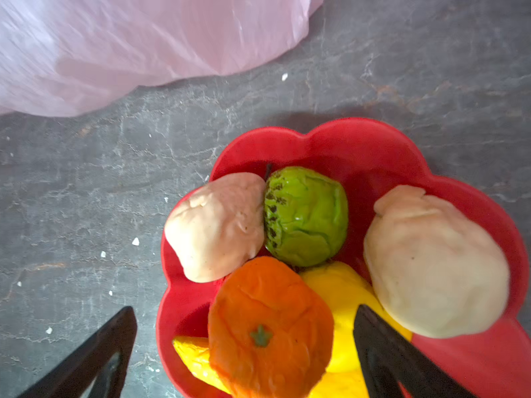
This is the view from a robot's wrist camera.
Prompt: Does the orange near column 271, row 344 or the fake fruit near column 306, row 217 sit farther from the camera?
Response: fake fruit

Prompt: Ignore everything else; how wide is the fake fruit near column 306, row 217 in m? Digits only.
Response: 0.058

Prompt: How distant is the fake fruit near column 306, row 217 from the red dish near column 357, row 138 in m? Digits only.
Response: 0.074

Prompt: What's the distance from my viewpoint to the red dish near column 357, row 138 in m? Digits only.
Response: 0.172

